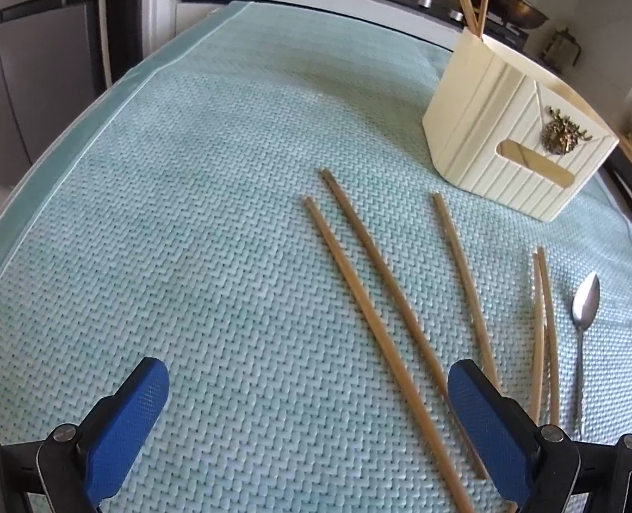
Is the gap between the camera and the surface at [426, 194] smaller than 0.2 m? no
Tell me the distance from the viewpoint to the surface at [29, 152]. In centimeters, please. approximately 82.8 cm
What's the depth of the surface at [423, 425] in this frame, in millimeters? approximately 152 mm
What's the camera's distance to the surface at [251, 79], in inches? approximately 12.6 in
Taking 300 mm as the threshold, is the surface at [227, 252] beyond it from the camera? no
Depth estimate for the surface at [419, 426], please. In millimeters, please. approximately 155 mm
